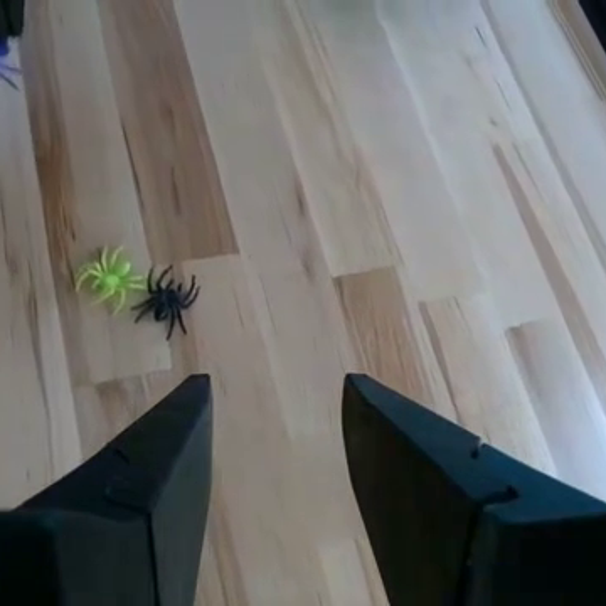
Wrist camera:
1. Is a leftward sweep from the image centre the one that risks meeting the yellow-green plastic spider located at (110, 270)?
1) yes
2) no
1
2. If the tiny black plastic spider located at (174, 297) were pushed a little toward the left edge of the frame, would it get farther from the centre?
1) yes
2) no
1
